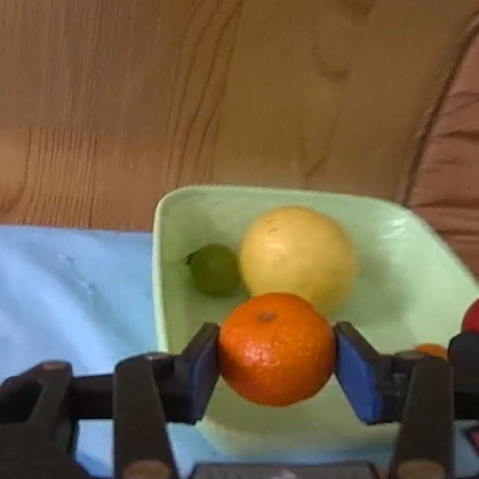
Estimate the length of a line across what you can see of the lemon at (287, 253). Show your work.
True size ≈ 6.5 cm
Edge pixels: (240, 241), (357, 272)
Apparent size = sqrt((357 - 240)^2 + (272 - 241)^2) = 121 px
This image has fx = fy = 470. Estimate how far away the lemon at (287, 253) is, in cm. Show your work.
Distance from the camera = focal length * true size / apparent size = 470 * 6.5 / 121 = 25.2 cm
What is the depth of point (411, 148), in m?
0.370
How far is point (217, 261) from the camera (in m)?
0.265
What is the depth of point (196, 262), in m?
0.266
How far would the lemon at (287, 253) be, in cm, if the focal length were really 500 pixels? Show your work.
Distance from the camera = focal length * true size / apparent size = 500 * 6.5 / 121 = 26.9 cm
